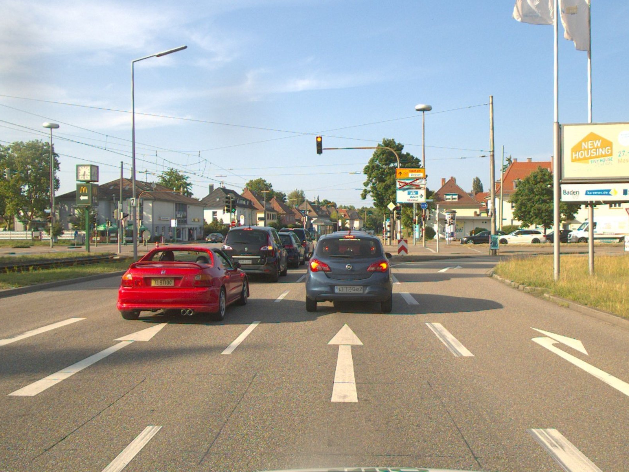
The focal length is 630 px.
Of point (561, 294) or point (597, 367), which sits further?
point (561, 294)

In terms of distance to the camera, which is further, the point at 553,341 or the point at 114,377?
the point at 553,341

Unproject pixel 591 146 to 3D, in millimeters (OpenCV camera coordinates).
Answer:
(7807, -2405, 17569)

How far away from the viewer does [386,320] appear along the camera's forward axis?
11085 mm

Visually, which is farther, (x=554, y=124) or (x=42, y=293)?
(x=554, y=124)

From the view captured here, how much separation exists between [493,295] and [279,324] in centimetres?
738

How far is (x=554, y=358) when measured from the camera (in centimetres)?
776

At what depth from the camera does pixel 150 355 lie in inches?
309

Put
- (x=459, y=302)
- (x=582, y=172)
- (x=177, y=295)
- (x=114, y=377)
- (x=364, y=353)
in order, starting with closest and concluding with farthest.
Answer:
(x=114, y=377), (x=364, y=353), (x=177, y=295), (x=459, y=302), (x=582, y=172)

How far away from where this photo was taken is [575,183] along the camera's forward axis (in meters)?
18.8

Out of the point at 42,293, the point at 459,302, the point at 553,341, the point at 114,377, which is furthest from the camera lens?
the point at 42,293

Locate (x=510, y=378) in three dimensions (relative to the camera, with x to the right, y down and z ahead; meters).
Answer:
(2.09, 1.45, 6.68)

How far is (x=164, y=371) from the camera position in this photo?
7055 mm

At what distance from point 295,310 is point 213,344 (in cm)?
409

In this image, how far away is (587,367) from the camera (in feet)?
23.9

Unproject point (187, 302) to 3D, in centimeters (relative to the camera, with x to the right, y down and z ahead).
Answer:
(-204, 102, 1033)

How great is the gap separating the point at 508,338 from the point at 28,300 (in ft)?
33.2

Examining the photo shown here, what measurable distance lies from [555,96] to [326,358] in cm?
1306

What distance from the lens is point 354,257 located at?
12.0 metres

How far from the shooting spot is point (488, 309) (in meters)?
12.7

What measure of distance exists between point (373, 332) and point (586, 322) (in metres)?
4.14

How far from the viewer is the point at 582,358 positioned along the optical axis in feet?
25.5

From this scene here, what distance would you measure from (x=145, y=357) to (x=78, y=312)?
493 cm
